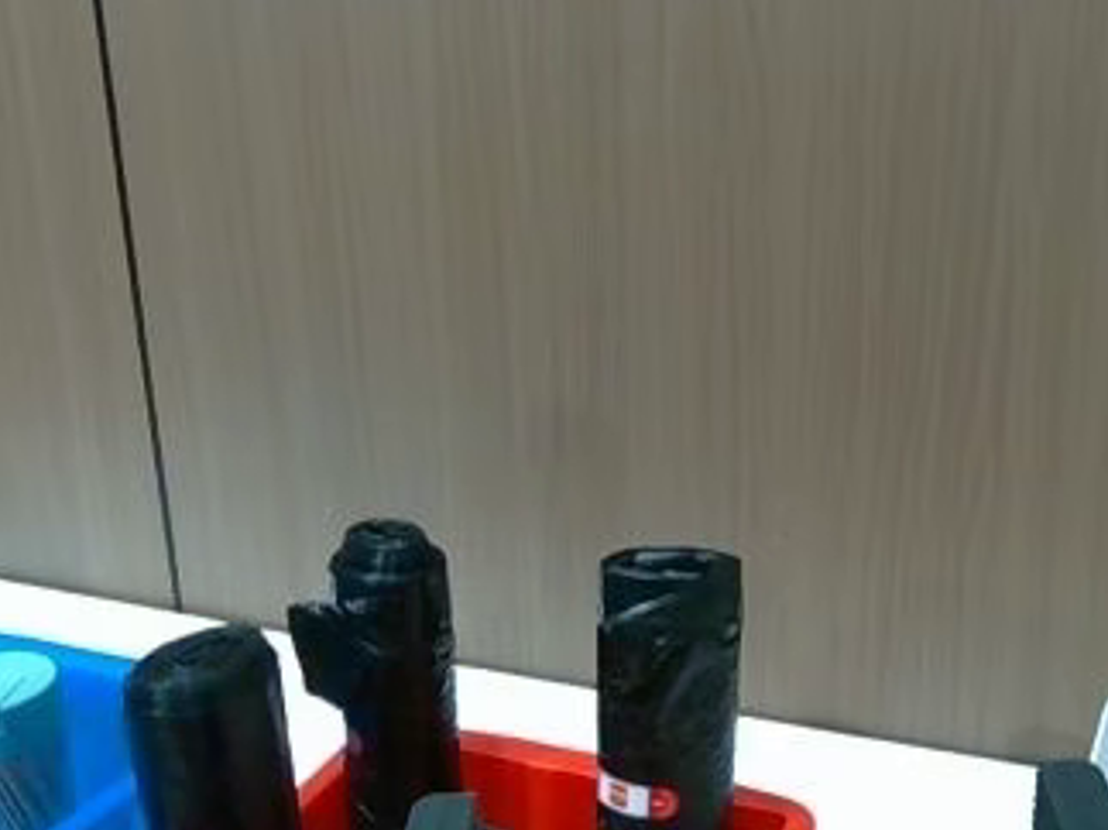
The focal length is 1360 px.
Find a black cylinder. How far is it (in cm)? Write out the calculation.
Location: (670, 625)
Edge pixels: (603, 794), (730, 796)
Size in pixels = sqrt((730 - 603)^2 + (796 - 794)^2) = 127 px
Physical size ≈ 4.1 cm
Depth = focal length * physical size / size in pixels = 1360 * 4.1 / 127 = 43.9 cm
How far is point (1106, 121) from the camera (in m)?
0.52
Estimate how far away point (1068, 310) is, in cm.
55.0
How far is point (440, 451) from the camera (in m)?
0.66
